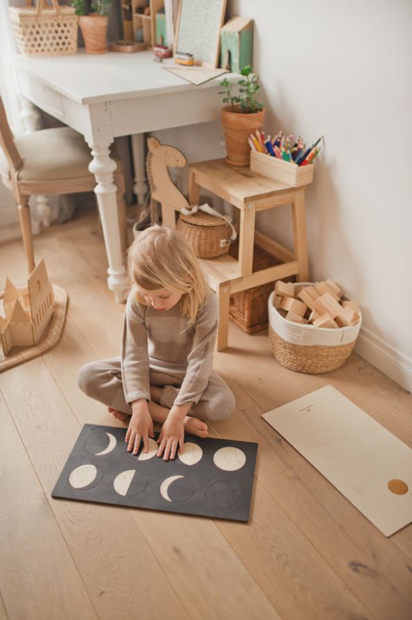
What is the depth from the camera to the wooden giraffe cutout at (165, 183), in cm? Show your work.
Edge pixels: (166, 145), (169, 227)
Actual span parallel to the image plane ≈ 27.3 cm
Apparent span = √((169 − 166)² + (227 − 145)²) = 82 px
Focal length ≈ 550 px
Distance from the camera = focal length × actual span ÷ apparent span = 550 × 27.3 ÷ 82 = 183.1 cm
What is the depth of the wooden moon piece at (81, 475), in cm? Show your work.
Edge pixels: (69, 476), (96, 476)
Actual span parallel to the image plane ≈ 6.6 cm
Apparent span = 96 − 69 = 27 px
Distance from the camera = focal length × actual span ÷ apparent span = 550 × 6.6 ÷ 27 = 134.4 cm
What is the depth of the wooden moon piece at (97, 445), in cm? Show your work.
Edge pixels: (85, 444), (116, 444)
Actual span parallel to the image plane ≈ 8.0 cm
Apparent span = 116 − 85 = 31 px
Distance from the camera = focal length × actual span ÷ apparent span = 550 × 8.0 ÷ 31 = 141.9 cm
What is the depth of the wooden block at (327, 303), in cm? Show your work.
Edge pixels: (320, 295), (340, 315)
Actual span parallel to the image plane ≈ 8.3 cm
Apparent span = √((340 − 320)² + (315 − 295)²) = 28 px
Distance from the camera = focal length × actual span ÷ apparent span = 550 × 8.3 ÷ 28 = 163.0 cm
